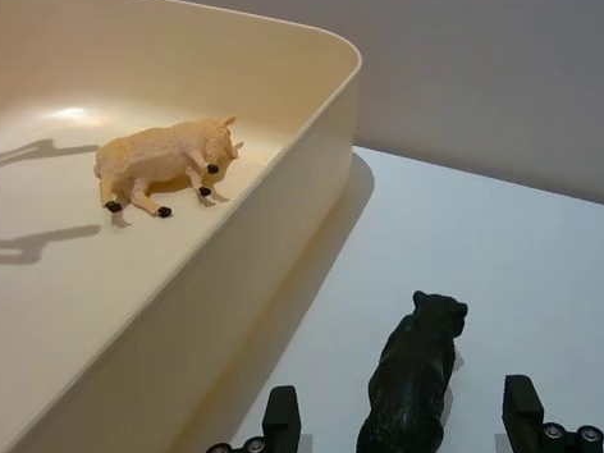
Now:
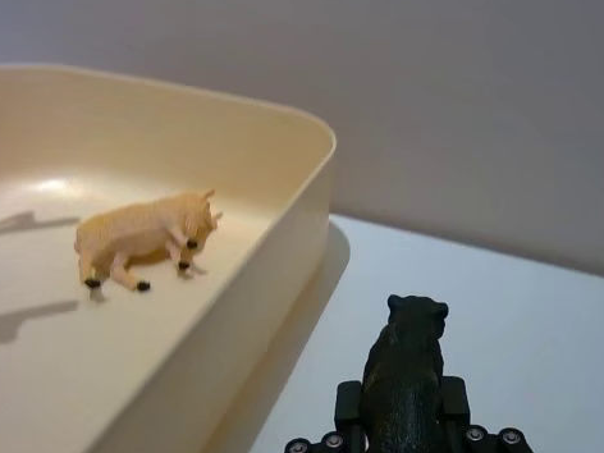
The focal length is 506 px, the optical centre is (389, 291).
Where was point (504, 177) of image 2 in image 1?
[538, 104]
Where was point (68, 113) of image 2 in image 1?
[84, 35]
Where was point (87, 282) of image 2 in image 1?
[108, 205]
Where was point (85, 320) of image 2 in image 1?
[105, 244]
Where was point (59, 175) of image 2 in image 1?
[77, 104]
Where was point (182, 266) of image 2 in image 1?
[203, 193]
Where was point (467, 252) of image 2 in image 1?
[495, 186]
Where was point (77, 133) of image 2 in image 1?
[94, 57]
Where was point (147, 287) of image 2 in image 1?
[168, 213]
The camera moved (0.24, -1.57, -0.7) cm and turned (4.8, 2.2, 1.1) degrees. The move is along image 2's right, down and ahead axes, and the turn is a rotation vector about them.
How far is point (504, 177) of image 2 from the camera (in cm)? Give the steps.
Match in image 1: (538, 104)
Lens distortion: small
With the camera's turn undone = (538, 104) rotated by (-4.8, -2.2, -1.1) degrees = (510, 150)
Shift in y = 150 − 177 = -27 px
Pixels from centre = 150 − 291 = -141 px
Depth = (focal length × move down − pixels from centre × move ahead) / shift = (506 × (-1.57) − (-141) × (-0.7)) / (-27) = (-794.42 − 98.7) / (-27) = -893.12 / (-27) = 33.1 cm
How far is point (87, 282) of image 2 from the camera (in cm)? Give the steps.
Match in image 1: (108, 205)
Lens distortion: small
With the camera's turn undone = (108, 205) rotated by (-4.8, -2.2, -1.1) degrees = (84, 252)
Shift in y = 252 − 282 = -30 px
Pixels from centre = 252 − 291 = -39 px
Depth = (focal length × move down − pixels from centre × move ahead) / shift = (506 × (-1.57) − (-39) × (-0.7)) / (-30) = (-794.42 − 27.3) / (-30) = -821.72 / (-30) = 27.4 cm
